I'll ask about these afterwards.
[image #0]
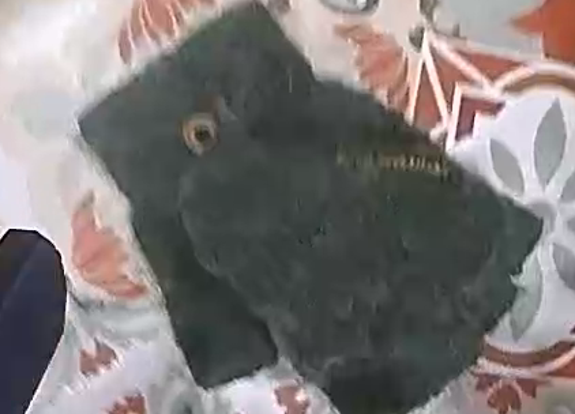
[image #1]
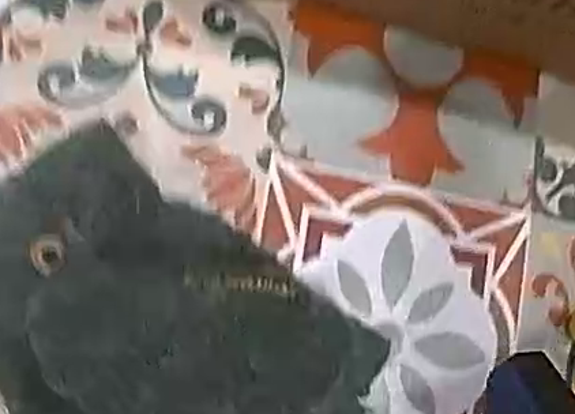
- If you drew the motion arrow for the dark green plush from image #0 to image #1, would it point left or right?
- left
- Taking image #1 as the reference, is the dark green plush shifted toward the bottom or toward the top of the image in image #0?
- toward the top
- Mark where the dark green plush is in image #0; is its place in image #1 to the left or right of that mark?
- left
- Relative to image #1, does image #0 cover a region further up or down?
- down
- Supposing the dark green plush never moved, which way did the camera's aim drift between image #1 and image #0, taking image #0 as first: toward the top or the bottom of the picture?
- the top
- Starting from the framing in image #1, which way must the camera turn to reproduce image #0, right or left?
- left
